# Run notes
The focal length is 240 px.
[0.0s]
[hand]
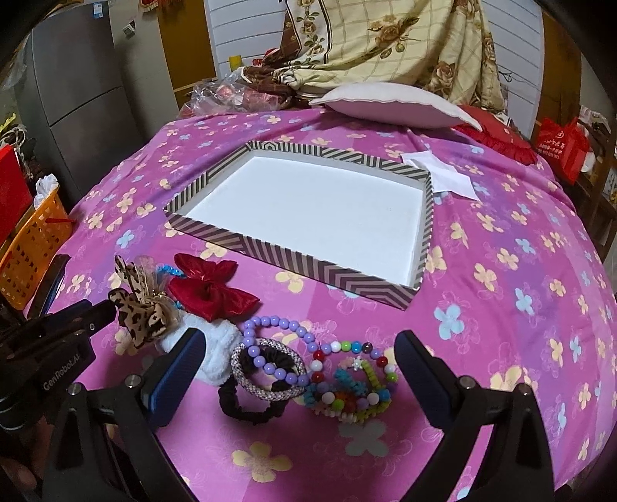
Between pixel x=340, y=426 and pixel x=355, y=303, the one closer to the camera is pixel x=340, y=426.
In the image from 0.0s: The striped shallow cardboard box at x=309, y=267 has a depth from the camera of 0.223 m.
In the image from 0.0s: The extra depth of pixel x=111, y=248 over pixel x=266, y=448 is 0.164 m.
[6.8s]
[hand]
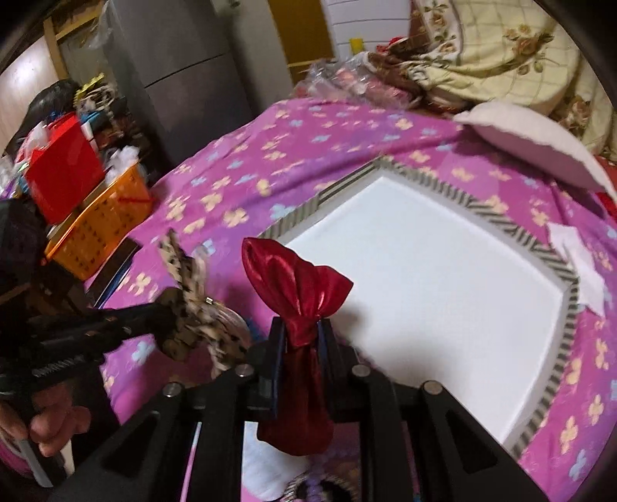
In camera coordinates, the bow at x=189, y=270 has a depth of 0.162 m.
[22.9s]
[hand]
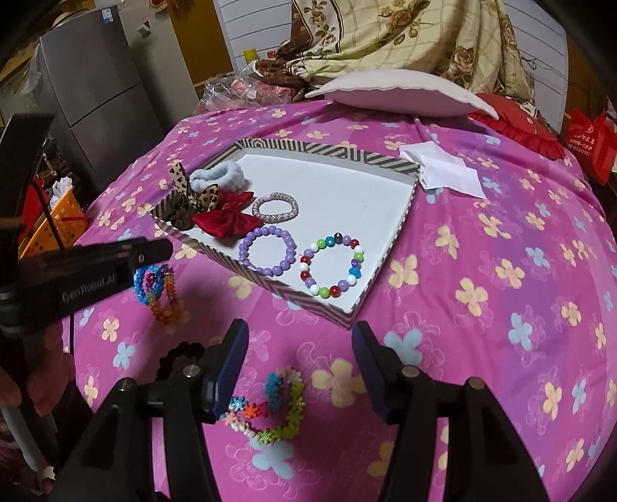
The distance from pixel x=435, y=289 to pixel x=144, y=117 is 1.639 m.
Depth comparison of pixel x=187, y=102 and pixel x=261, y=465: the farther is pixel x=187, y=102.
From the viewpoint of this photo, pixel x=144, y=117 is 1.013 m away.
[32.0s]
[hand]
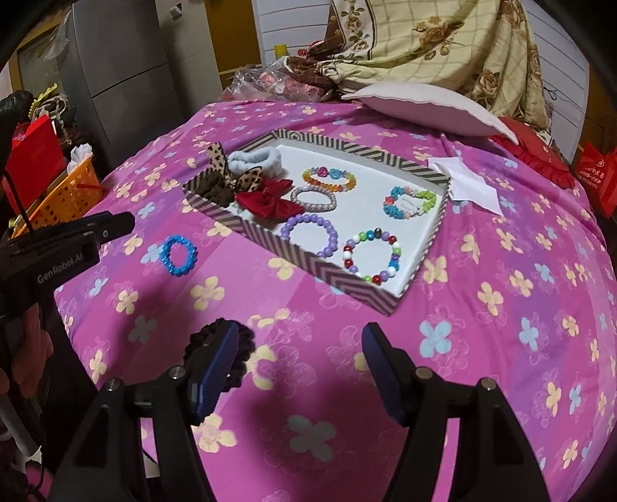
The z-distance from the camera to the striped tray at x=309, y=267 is 0.224 m.
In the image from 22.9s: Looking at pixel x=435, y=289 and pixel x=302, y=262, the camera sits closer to pixel x=435, y=289.
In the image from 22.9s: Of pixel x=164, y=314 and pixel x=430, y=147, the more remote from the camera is pixel x=430, y=147.
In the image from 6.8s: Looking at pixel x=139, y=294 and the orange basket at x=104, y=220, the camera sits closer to pixel x=139, y=294.
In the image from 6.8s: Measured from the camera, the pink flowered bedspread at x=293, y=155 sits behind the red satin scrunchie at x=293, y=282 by 0.321 m.
